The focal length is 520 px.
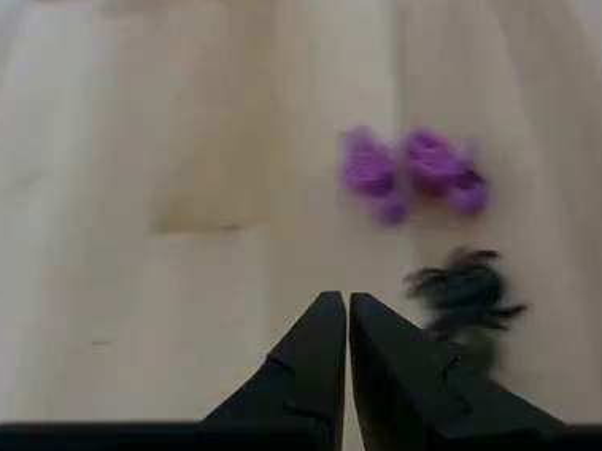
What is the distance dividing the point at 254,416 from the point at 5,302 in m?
0.151

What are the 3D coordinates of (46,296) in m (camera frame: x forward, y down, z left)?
(0.174, 0.024, 0.086)

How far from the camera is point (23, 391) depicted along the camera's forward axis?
15.8 centimetres

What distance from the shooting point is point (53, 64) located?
236mm

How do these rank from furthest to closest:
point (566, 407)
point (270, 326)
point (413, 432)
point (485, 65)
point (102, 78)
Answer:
point (102, 78)
point (485, 65)
point (270, 326)
point (566, 407)
point (413, 432)

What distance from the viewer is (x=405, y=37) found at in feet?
0.675

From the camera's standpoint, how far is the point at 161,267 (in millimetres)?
172

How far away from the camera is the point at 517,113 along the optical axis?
0.178 metres

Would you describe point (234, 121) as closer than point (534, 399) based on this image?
No

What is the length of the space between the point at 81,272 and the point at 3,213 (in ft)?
0.157

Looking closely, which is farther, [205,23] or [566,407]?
[205,23]

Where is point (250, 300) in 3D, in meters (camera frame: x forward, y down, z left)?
(0.160, 0.023, 0.016)

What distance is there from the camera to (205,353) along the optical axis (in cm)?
15.4

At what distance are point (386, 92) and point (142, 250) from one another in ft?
0.346

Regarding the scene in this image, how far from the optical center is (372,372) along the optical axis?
0.082 meters

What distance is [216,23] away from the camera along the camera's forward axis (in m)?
0.230

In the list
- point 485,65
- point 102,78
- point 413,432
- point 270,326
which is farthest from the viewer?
point 102,78

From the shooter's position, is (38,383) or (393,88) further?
(393,88)

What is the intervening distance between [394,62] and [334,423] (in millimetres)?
170

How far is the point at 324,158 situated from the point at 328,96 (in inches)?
1.15

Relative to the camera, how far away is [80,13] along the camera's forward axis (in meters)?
0.252

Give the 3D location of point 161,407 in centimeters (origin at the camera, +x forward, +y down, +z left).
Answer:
(14.9, 5.3, 4.1)

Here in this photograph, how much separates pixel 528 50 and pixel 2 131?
21.7 cm
